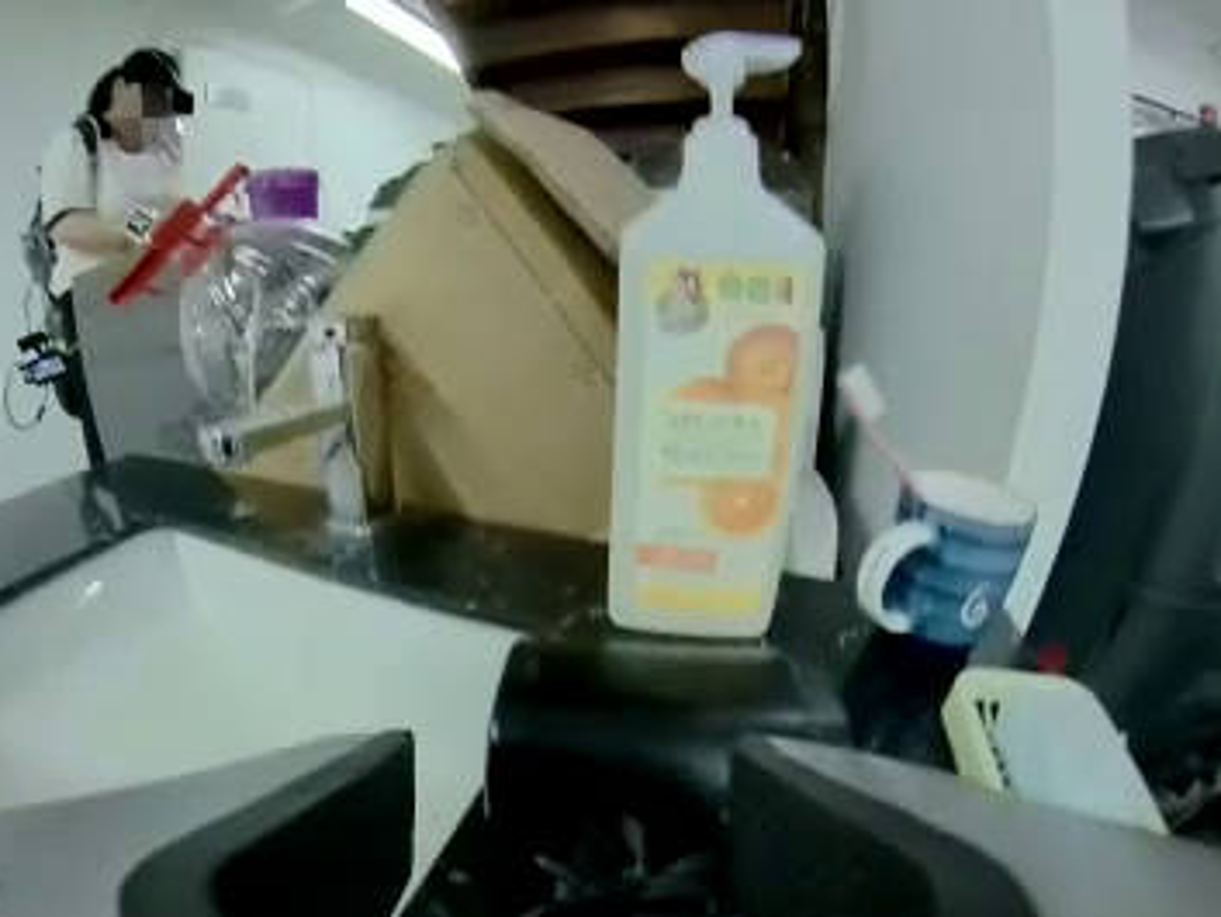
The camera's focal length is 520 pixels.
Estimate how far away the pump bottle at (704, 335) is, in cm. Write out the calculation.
Actual size ~ 9.5 cm
Edge pixels: (616, 332), (820, 340)
Size in pixels = sqrt((820 - 616)**2 + (340 - 332)**2) = 204 px
Distance from the camera = focal length * actual size / size in pixels = 520 * 9.5 / 204 = 24.2 cm
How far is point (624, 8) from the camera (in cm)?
145.0
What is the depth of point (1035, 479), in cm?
45.3
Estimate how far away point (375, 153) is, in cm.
284.6
